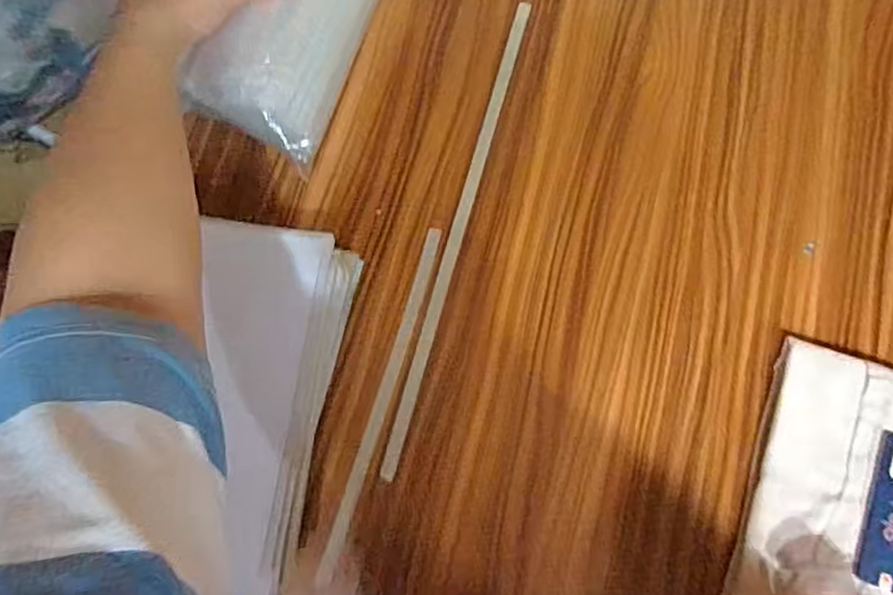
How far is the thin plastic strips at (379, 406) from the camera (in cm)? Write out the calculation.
Endpoints: (437, 228), (321, 583)
Actual span ≈ 33.4 cm
Span in pixels = sqrt((437 - 321)^2 + (583 - 228)^2) = 373 px
Focal length ≈ 620 px
Depth = focal length * actual span / span in pixels = 620 * 33.4 / 373 = 55.5 cm
